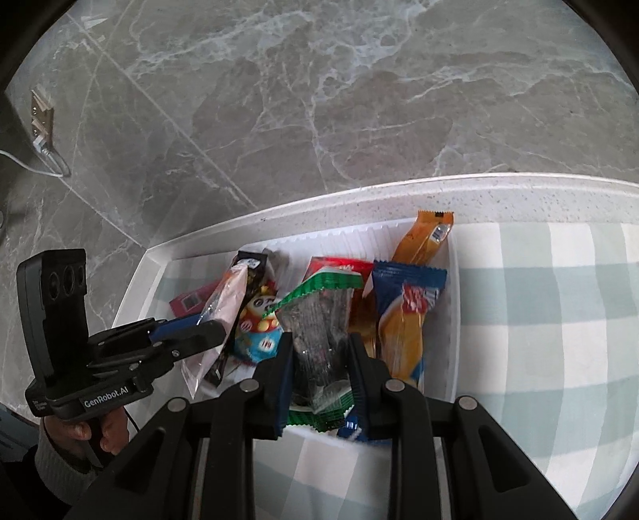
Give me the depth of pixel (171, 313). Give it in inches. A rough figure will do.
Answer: 16in.
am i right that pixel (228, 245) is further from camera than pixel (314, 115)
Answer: yes
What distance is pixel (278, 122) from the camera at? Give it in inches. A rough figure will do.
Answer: Around 7in.
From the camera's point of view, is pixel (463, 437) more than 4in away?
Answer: no
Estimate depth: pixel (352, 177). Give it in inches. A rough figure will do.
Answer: It's roughly 8in from the lens.
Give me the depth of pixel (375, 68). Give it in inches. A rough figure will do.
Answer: The depth is 5in.
